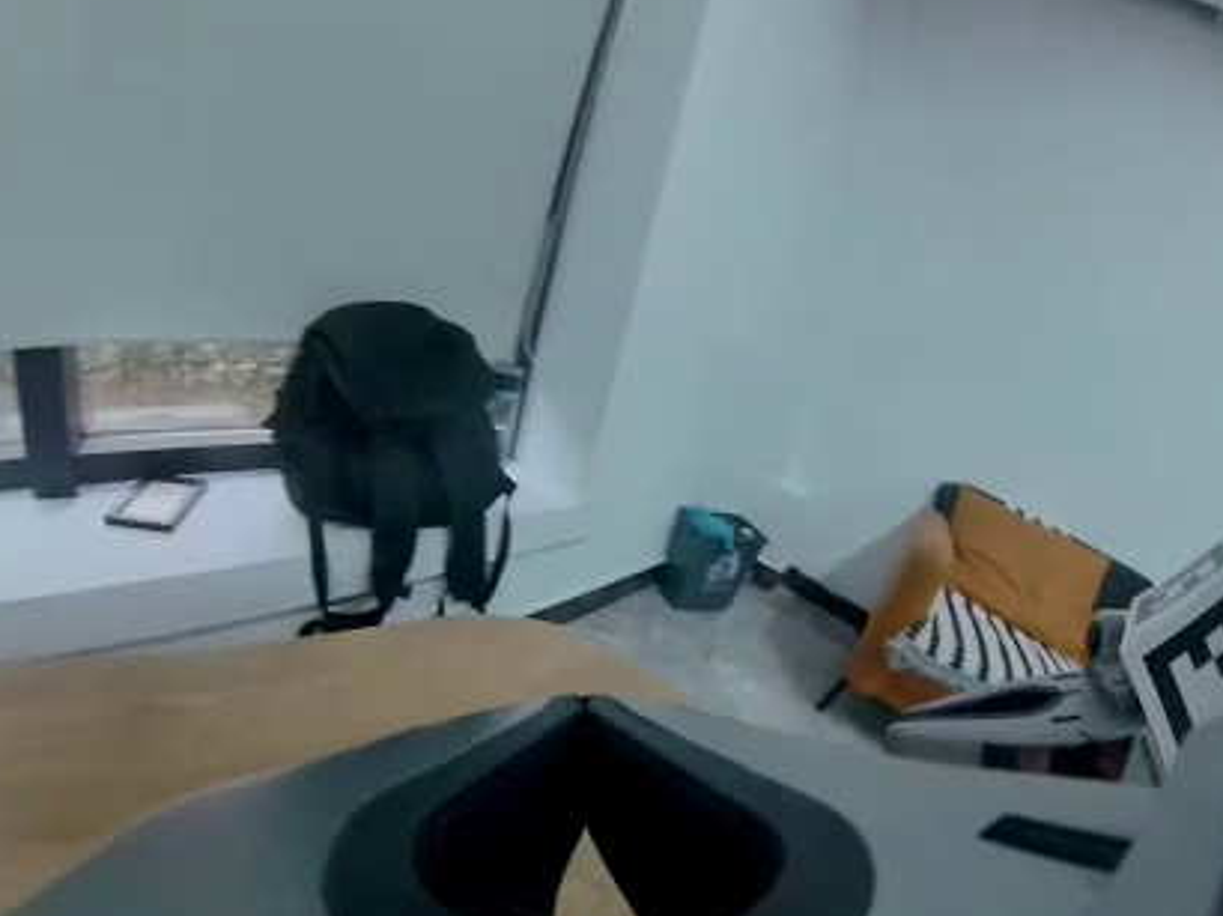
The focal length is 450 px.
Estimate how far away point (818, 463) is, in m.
1.516
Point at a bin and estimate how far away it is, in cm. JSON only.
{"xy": [711, 559], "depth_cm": 127.9}
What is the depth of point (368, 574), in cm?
62.6
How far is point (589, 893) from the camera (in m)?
0.224
